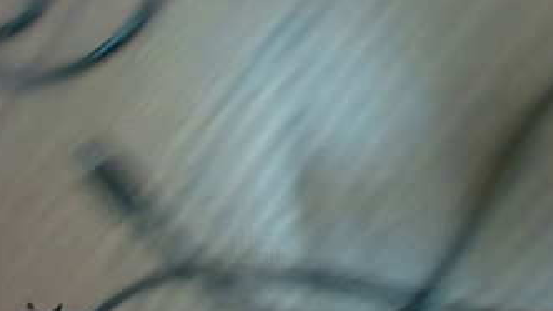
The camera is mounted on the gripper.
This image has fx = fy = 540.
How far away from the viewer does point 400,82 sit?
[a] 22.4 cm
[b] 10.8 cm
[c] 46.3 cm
[a] 22.4 cm
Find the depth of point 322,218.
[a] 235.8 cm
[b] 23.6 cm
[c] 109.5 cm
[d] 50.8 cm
[b] 23.6 cm
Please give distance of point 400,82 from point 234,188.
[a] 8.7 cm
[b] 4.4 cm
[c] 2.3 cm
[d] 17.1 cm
[a] 8.7 cm
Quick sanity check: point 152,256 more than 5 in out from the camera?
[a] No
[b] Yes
[b] Yes
